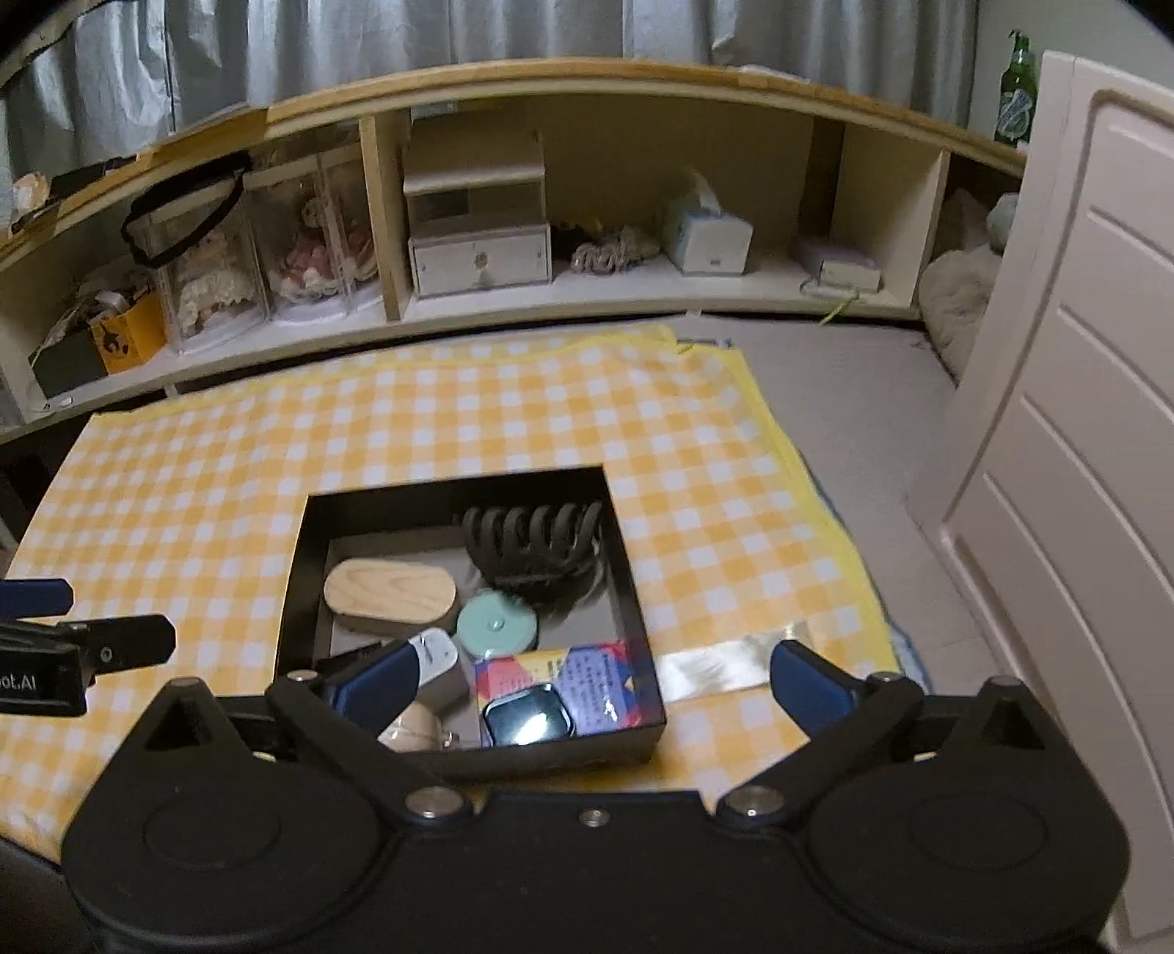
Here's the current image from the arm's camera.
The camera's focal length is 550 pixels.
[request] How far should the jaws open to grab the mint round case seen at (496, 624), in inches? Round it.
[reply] 2 in
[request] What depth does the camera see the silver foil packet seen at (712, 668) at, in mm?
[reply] 320 mm
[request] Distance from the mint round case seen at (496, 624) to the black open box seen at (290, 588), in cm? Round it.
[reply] 13 cm
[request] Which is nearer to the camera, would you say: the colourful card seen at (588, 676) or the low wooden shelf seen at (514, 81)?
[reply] the colourful card
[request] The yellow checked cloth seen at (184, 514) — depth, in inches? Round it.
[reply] 15 in
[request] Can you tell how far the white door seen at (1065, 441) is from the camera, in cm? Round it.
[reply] 26 cm
